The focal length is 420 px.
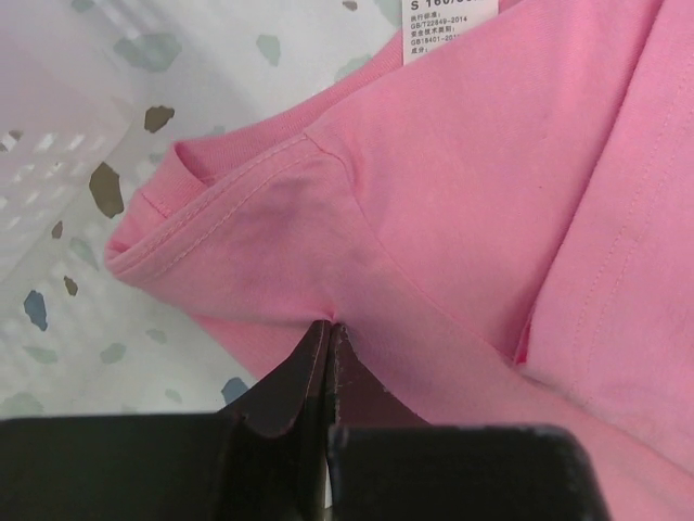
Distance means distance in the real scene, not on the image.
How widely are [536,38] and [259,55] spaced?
9.2cm

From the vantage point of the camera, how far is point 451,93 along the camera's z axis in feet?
0.456

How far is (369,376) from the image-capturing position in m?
0.096

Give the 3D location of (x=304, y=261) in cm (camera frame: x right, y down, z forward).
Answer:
(-1.7, -0.1, 14.7)

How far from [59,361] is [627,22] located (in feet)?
0.767

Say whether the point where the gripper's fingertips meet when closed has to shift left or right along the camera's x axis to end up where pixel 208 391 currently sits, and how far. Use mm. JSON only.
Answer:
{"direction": "left", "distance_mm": 47}

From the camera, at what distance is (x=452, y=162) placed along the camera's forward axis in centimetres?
14.1

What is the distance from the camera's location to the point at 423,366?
0.147m

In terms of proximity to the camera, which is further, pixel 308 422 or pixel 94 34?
pixel 94 34

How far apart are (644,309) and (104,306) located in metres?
0.191

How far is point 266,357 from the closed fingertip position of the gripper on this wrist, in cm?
2.6

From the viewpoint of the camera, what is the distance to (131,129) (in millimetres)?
153

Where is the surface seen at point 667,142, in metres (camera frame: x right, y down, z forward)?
(0.098, -0.038, 0.131)

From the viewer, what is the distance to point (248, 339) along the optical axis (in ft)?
0.507

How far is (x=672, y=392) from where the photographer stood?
0.137 metres

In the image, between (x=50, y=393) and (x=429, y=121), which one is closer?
(x=429, y=121)

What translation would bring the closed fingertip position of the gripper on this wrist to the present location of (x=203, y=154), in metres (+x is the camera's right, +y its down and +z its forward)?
(-0.045, -0.063, 0.001)

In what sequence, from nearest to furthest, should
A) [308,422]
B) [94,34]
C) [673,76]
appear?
[308,422] < [673,76] < [94,34]

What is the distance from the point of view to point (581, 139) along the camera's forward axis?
0.136m

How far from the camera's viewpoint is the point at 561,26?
0.133 metres

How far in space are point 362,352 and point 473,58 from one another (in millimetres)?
105

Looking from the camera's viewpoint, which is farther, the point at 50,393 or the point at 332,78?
the point at 50,393

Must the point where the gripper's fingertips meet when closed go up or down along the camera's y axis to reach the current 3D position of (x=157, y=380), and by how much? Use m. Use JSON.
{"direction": "down", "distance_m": 0.020}

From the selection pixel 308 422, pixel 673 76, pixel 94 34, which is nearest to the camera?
pixel 308 422

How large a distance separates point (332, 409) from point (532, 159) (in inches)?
4.19

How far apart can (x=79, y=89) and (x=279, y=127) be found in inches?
2.99

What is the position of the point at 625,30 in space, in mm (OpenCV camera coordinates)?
(85, -73, 131)
